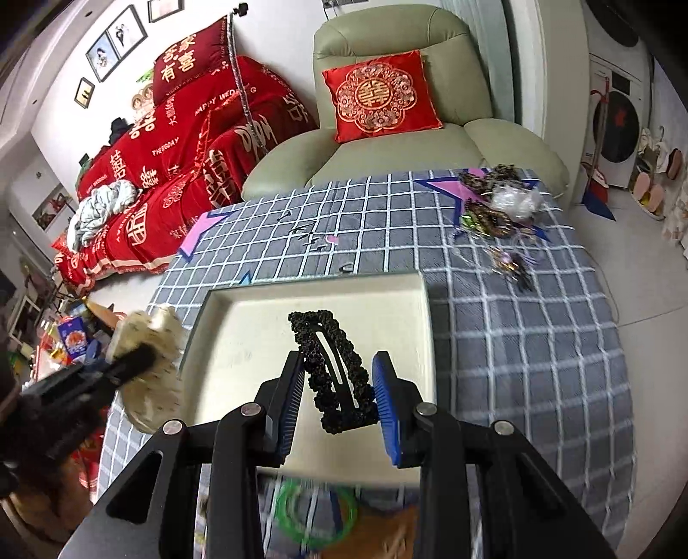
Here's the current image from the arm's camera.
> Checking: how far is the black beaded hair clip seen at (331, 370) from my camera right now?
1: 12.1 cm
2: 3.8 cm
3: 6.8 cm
1
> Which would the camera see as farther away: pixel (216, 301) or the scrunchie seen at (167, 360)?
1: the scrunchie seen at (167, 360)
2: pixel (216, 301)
2
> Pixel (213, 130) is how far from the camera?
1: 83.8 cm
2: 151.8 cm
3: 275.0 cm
1
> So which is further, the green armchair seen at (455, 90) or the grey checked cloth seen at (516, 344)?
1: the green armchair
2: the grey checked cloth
1
